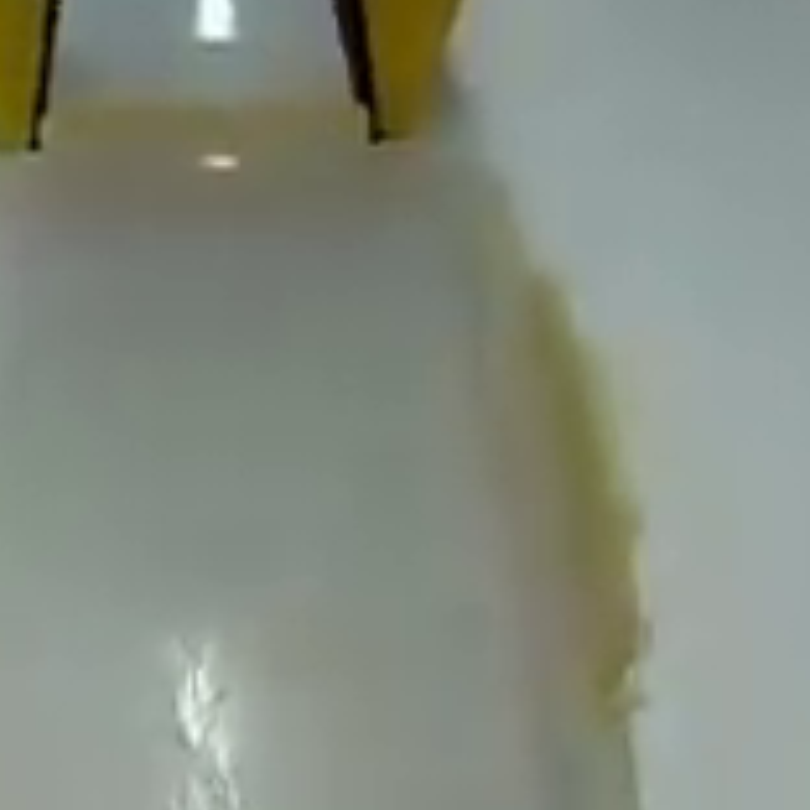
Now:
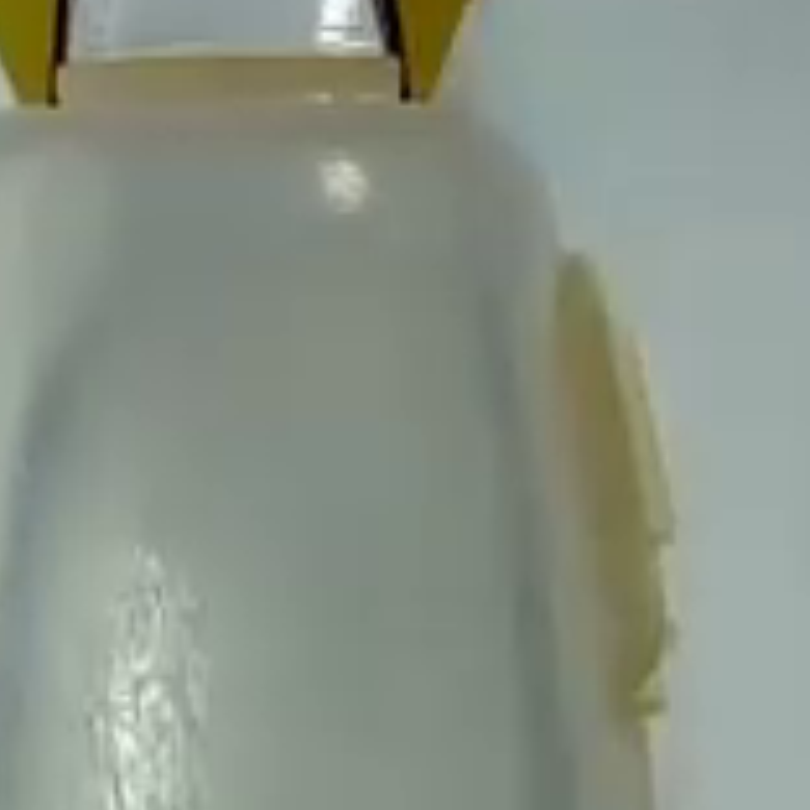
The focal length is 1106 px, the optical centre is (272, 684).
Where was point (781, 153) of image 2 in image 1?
[739, 18]
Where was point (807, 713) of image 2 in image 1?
out of view
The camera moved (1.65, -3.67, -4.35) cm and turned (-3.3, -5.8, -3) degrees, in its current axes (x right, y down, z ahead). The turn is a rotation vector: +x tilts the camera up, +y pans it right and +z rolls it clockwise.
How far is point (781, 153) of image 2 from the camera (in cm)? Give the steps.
In image 1: (739, 18)
Lens distortion: too large to triangulate
Depth by eye ≈ 25.2 cm
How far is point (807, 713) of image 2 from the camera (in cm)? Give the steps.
In image 1: out of view, so can't triangulate
Depth by eye ≈ 19.5 cm
